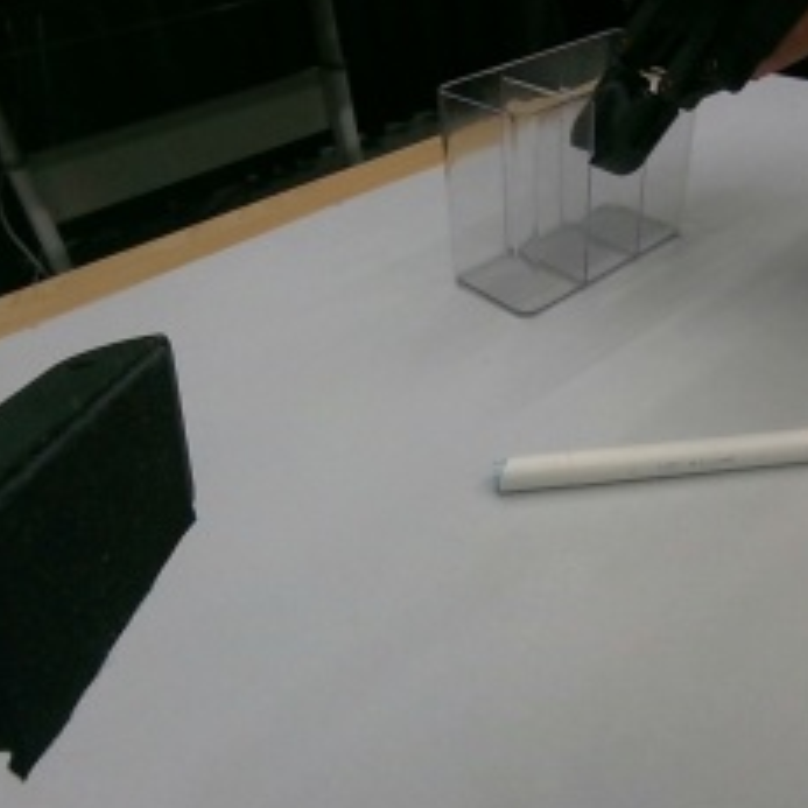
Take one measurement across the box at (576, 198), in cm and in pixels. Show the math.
Physical size ≈ 11.6 cm
Edge pixels: (531, 57), (602, 277)
Size in the image = sqrt((602 - 531)^2 + (277 - 57)^2) = 231 px
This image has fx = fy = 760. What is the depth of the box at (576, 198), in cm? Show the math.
Distance from the camera = focal length * physical size / size in the image = 760 * 11.6 / 231 = 38.2 cm
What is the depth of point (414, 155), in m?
0.623
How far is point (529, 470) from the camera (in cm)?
27.9
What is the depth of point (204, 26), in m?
2.010
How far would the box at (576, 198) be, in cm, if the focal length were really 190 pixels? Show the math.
Distance from the camera = focal length * physical size / size in the image = 190 * 11.6 / 231 = 9.5 cm
